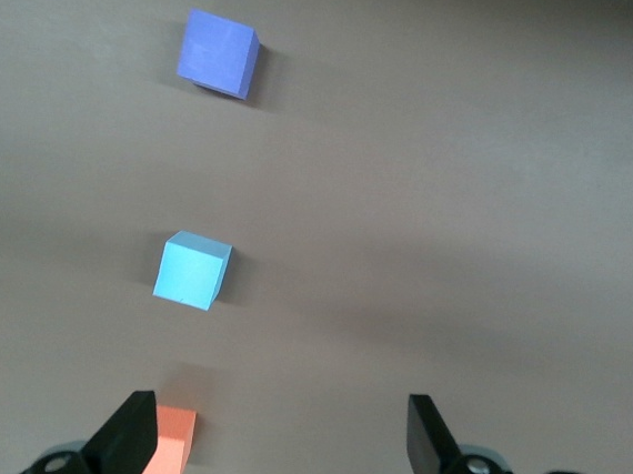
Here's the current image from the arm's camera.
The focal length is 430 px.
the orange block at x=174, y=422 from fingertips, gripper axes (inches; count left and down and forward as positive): (6, 8, 14)
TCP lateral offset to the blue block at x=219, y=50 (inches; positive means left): 3
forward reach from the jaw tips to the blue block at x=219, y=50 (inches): 10
